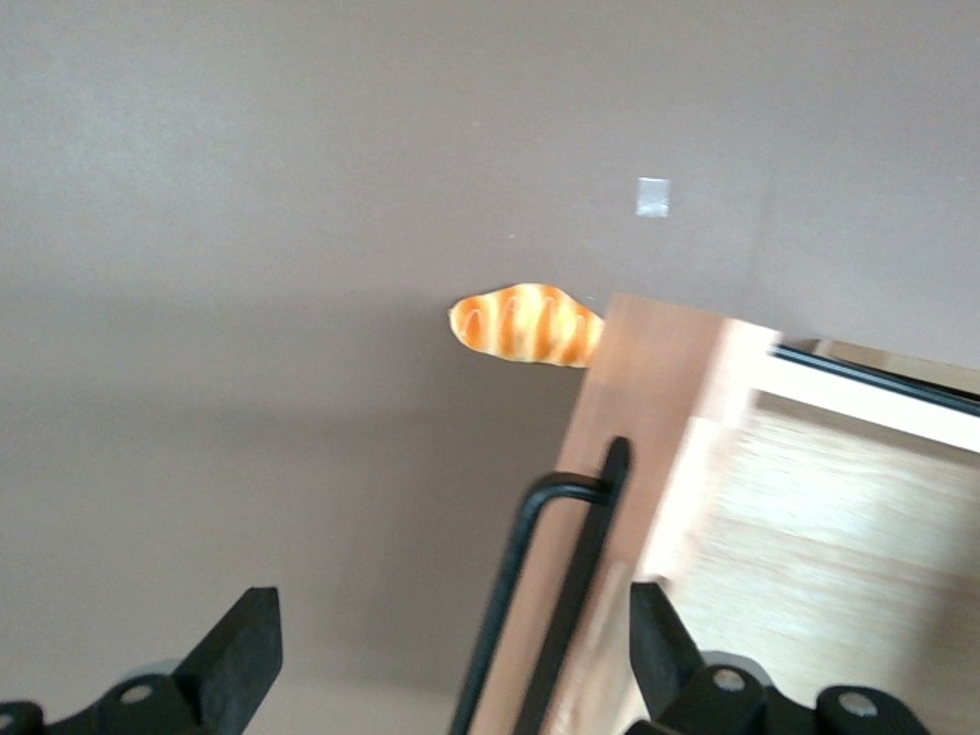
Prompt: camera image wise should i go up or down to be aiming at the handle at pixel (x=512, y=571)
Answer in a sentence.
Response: Move down in the image.

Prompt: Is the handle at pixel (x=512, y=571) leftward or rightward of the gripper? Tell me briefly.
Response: Looks like right.

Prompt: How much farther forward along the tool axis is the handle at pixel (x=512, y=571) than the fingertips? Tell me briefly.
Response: 3.0in.

